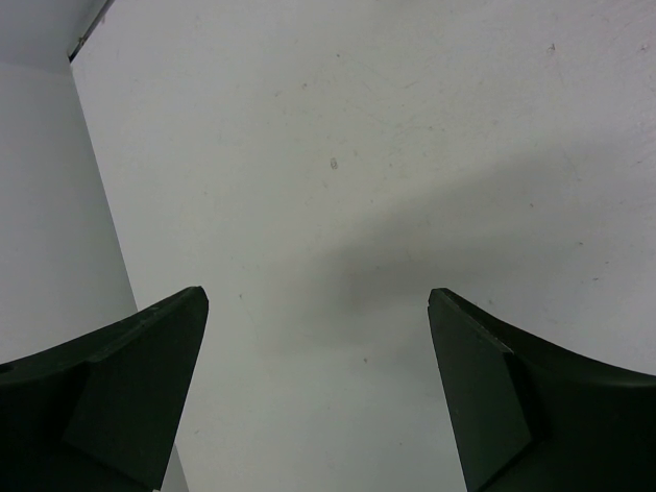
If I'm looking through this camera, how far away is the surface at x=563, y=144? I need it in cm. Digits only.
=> 18.5
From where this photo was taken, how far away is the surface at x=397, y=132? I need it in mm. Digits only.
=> 235
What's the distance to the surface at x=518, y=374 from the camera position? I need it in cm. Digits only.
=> 7.8
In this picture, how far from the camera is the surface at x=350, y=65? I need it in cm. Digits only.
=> 24.7
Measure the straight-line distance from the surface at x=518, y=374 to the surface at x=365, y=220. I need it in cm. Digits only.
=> 18.3
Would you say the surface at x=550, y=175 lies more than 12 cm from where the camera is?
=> yes
